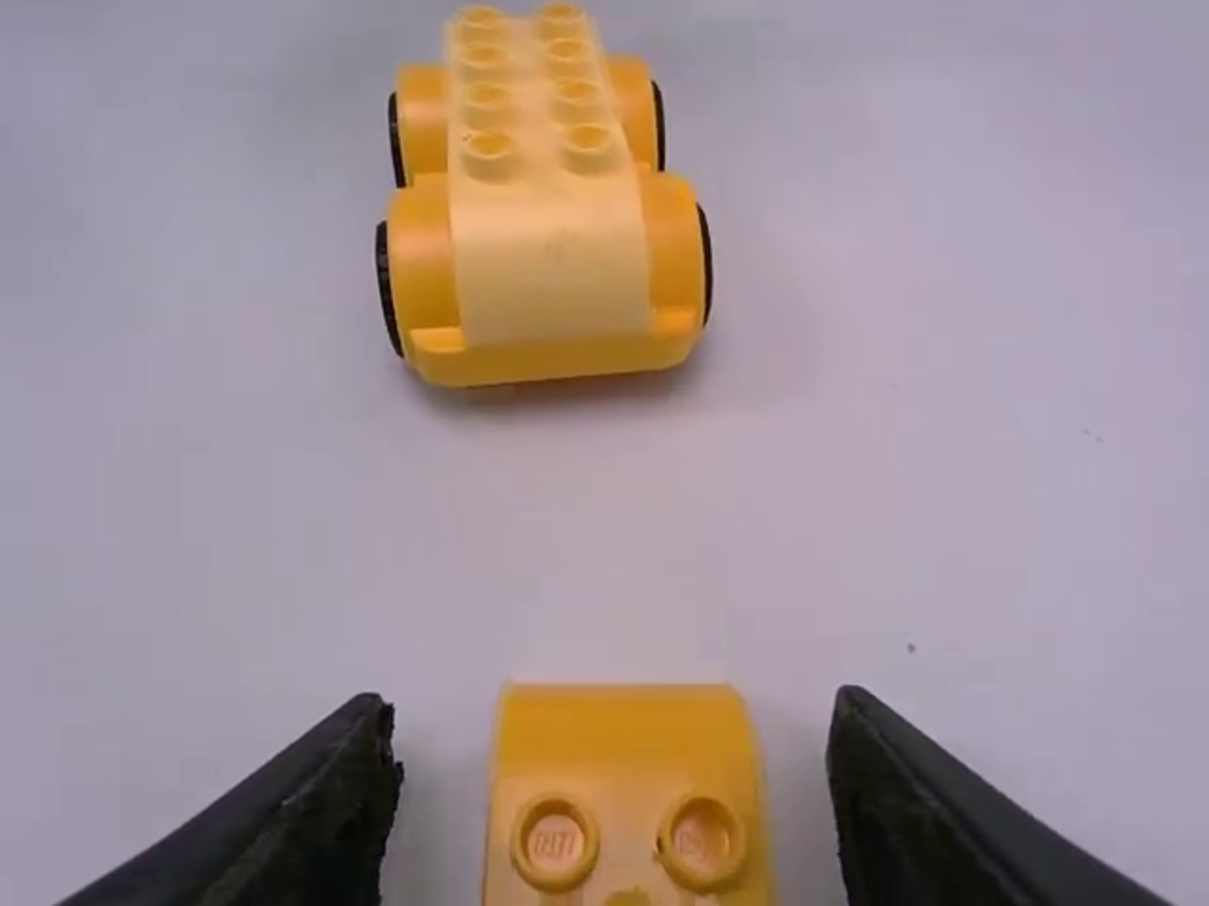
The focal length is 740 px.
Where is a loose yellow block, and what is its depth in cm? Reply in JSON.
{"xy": [630, 754], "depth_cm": 8.5}
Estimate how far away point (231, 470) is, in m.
0.135
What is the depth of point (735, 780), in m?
0.083
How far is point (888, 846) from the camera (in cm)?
7.7
